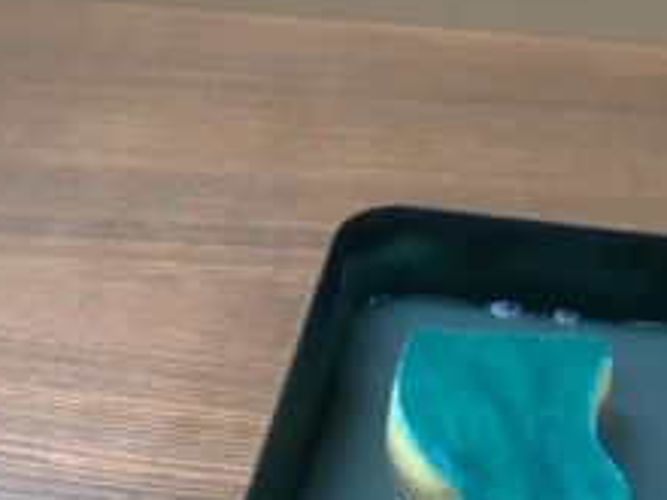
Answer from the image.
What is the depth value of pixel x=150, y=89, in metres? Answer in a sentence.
In this image, the depth of pixel x=150, y=89 is roughly 0.542 metres.
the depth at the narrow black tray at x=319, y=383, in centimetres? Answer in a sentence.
The distance from the camera to the narrow black tray at x=319, y=383 is 33.6 centimetres.
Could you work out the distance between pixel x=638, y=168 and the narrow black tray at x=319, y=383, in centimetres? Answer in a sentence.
The actual distance between pixel x=638, y=168 and the narrow black tray at x=319, y=383 is close to 22.1 centimetres.
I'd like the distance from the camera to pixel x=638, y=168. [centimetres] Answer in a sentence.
Relative to the camera, pixel x=638, y=168 sits at a depth of 47.1 centimetres.
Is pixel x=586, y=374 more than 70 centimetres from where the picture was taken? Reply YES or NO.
NO.
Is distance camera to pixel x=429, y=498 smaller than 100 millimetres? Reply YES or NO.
NO.
